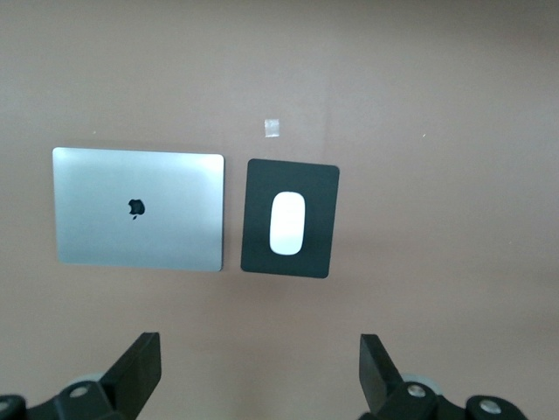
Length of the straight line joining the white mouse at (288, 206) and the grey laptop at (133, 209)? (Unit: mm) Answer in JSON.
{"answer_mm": 279}
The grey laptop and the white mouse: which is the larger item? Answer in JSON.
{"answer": "grey laptop"}
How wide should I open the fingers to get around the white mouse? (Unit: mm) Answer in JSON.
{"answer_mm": 60}
